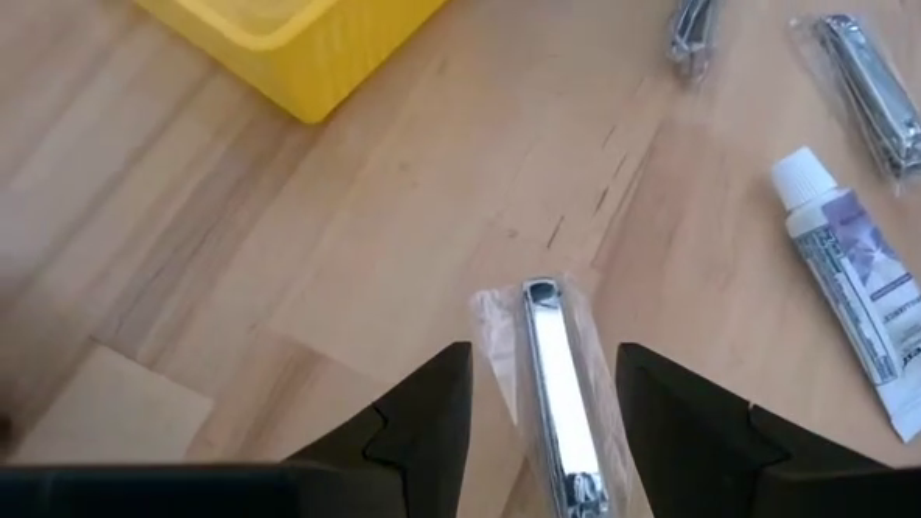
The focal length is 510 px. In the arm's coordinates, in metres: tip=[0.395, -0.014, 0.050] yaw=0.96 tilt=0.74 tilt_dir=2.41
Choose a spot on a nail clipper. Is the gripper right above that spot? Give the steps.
Nail clipper: at (559, 409)
Going straight down, the gripper lands at: (515, 405)
Offset right in the image ~ 0.012 m
Offset up in the image ~ -0.003 m
Image right, in the arm's axes = (cos(yaw), sin(yaw)) = (cos(0.96), sin(0.96)) = (0.574, 0.819)
Image up, in the arm's axes = (-sin(yaw), cos(yaw)) = (-0.819, 0.574)
Move = offset right * image right + offset up * image up = 0.012 * (0.574, 0.819) + (-0.003) * (-0.819, 0.574) = (0.009, 0.008) m
New position = tip + move = (0.395, -0.014) + (0.009, 0.008) = (0.404, -0.006) m
Length of the move = sqrt(0.009**2 + 0.008**2) = 0.012 m
Lined up (within 0.02 m)? 0.012 < 0.02, so yes
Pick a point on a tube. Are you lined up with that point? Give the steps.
Tube: at (862, 290)
Going straight down, the gripper lands at: (515, 405)
Offset right in the image ~ 0.115 m
Offset up in the image ~ 0.036 m
Image right, in the arm's axes = (cos(yaw), sin(yaw)) = (cos(0.96), sin(0.96)) = (0.574, 0.819)
Image up, in the arm's axes = (-sin(yaw), cos(yaw)) = (-0.819, 0.574)
Move = offset right * image right + offset up * image up = 0.115 * (0.574, 0.819) + 0.036 * (-0.819, 0.574) = (0.037, 0.115) m
New position = tip + move = (0.395, -0.014) + (0.037, 0.115) = (0.432, 0.101) m
Length of the move = sqrt(0.037**2 + 0.115**2) = 0.121 m
Lined up (within 0.02 m)? 0.121 >= 0.02, so no
